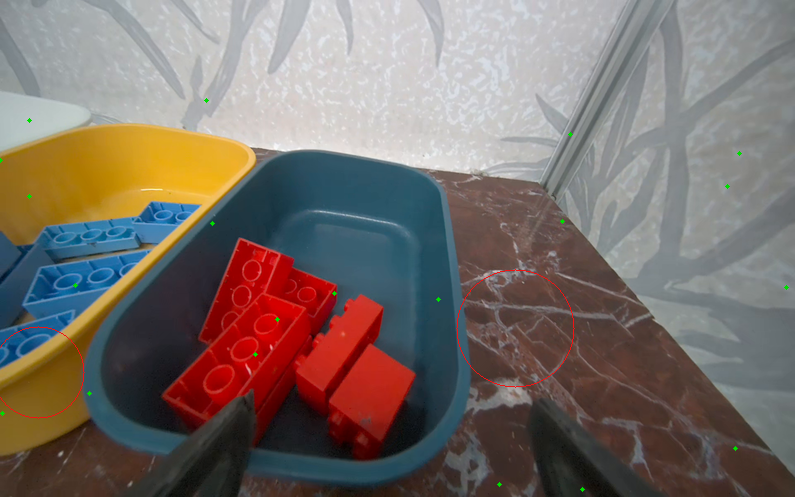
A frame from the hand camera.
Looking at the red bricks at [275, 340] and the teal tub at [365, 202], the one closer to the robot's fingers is the red bricks.
